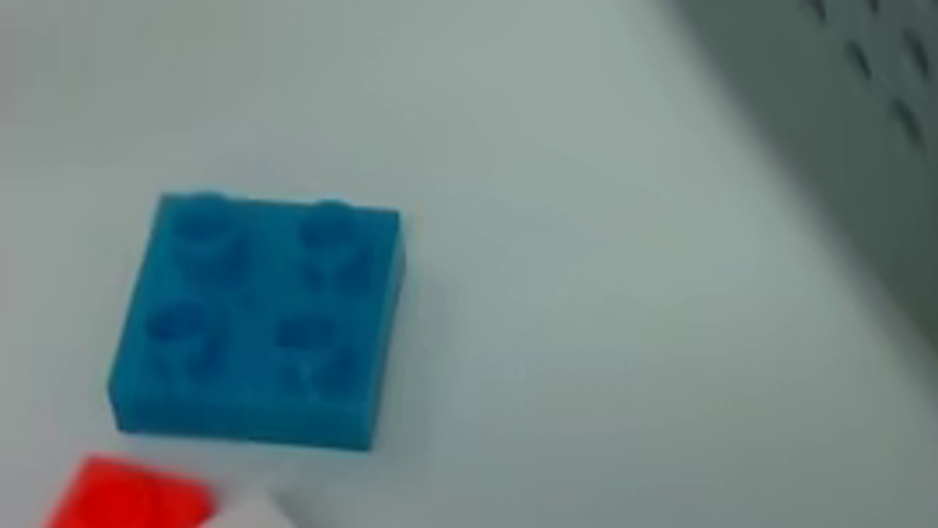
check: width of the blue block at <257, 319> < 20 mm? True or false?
False
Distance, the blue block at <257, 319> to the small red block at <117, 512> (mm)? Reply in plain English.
I get 31 mm.
